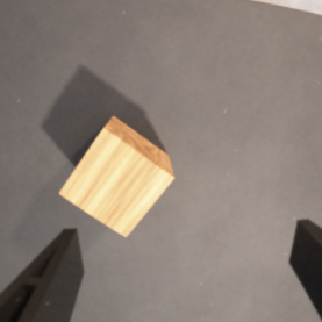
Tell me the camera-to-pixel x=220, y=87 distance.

Roughly 25.0cm

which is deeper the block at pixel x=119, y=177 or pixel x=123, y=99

Pixel x=123, y=99

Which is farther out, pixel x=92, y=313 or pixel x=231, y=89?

Pixel x=92, y=313

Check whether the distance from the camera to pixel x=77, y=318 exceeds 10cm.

Yes

